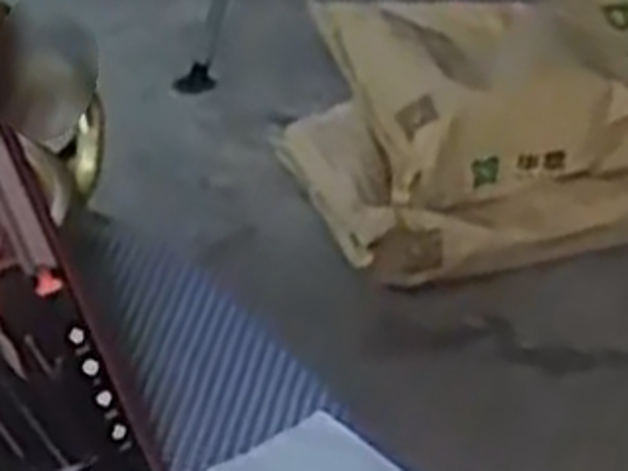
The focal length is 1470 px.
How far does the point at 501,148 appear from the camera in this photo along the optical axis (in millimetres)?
2249

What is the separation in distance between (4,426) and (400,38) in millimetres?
1922

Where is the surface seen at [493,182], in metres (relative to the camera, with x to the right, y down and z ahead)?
(0.267, -0.079, 2.195)

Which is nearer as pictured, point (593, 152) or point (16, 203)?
point (16, 203)

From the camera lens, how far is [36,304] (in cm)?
48.5

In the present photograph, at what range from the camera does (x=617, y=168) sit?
225.4 cm

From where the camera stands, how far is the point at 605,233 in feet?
7.133

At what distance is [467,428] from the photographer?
1.734 m

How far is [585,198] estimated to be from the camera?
7.170 feet

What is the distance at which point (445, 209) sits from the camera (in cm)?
221.1

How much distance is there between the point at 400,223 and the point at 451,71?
28.8cm

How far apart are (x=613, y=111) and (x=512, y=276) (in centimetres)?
32.0

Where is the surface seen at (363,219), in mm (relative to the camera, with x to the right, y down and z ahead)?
(72, -23, 2154)

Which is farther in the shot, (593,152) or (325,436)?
(593,152)

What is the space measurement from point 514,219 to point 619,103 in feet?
0.787

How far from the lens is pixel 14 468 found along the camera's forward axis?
1.545 feet

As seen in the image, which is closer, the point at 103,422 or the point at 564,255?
the point at 103,422

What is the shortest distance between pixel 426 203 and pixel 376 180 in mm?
84

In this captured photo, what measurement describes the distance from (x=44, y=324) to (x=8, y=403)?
29 mm

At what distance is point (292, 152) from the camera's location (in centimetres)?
240.7

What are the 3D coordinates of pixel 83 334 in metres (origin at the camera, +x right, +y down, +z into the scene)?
(-0.077, 0.033, 0.491)
